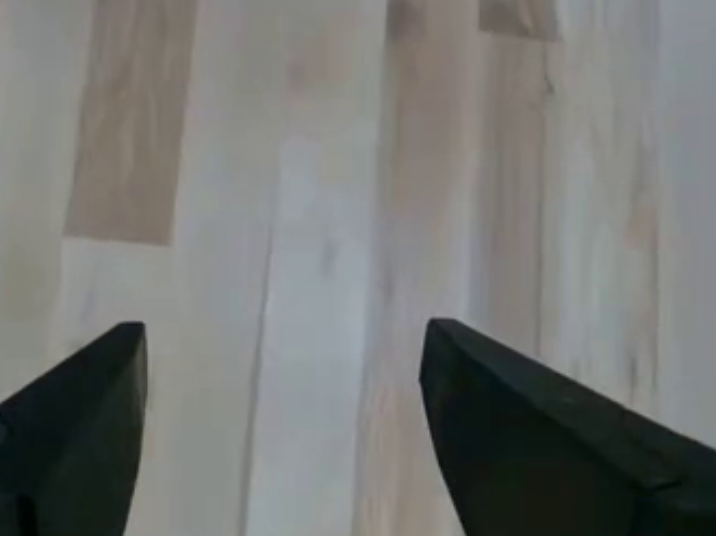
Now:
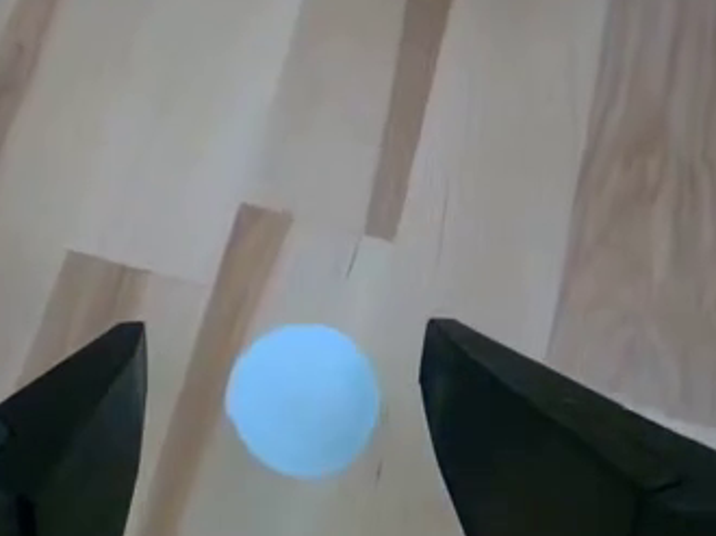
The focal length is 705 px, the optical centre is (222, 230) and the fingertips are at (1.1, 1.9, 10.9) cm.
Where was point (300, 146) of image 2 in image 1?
out of view
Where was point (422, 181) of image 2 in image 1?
out of view
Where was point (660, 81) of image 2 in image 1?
[128, 44]
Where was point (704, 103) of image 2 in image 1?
[153, 51]
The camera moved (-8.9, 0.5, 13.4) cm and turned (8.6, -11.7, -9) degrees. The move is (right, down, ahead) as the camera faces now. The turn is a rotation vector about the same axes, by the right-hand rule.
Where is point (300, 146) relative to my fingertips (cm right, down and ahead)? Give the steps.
Match in image 1: out of view, so can't triangulate
Depth ≈ 20.1 cm
Right of the camera = (x - centre x) × depth / focal length = (300 - 222) × 20.1 / 705 = 2.2 cm
Down from the camera = (y - centre y) × depth / focal length = (146 - 230) × 20.1 / 705 = -2.4 cm
From the fingertips = (right, down, depth) - fingertips = (2.2, -2.4, 20.1) - (1.1, 1.9, 10.9) = (1.1, -4.3, 9.2) cm
Between the fingers? no
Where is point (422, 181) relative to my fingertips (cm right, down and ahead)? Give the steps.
Match in image 1: out of view, so can't triangulate
Depth ≈ 19.4 cm
Right of the camera = (x - centre x) × depth / focal length = (422 - 222) × 19.4 / 705 = 5.5 cm
Down from the camera = (y - centre y) × depth / focal length = (181 - 230) × 19.4 / 705 = -1.3 cm
From the fingertips = (right, down, depth) - fingertips = (5.5, -1.3, 19.4) - (1.1, 1.9, 10.9) = (4.4, -3.2, 8.5) cm
Between the fingers? no
